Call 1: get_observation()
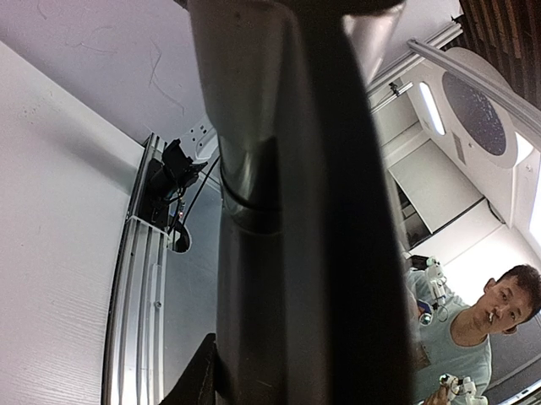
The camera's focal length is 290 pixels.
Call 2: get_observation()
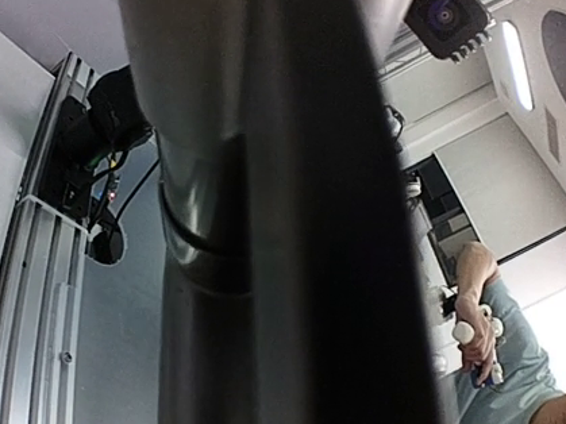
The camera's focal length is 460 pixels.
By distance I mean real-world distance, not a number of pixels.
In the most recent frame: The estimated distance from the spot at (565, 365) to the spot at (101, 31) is 437.2 cm.
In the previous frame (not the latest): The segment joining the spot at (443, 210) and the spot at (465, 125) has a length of 173.0 cm.
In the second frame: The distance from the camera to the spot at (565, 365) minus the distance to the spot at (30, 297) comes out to 310.0 cm.
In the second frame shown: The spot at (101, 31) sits 61.7 cm from the camera.
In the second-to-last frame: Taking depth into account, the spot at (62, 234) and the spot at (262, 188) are 46.5 cm apart.
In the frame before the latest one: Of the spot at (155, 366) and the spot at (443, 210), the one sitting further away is the spot at (443, 210).
